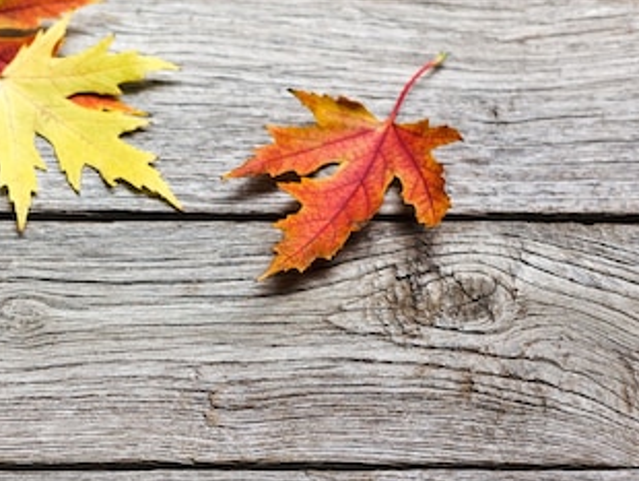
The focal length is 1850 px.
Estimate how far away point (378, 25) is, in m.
0.80
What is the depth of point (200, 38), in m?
0.80
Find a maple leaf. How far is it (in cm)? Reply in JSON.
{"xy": [353, 174], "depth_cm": 74.4}
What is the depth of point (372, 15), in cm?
80.7
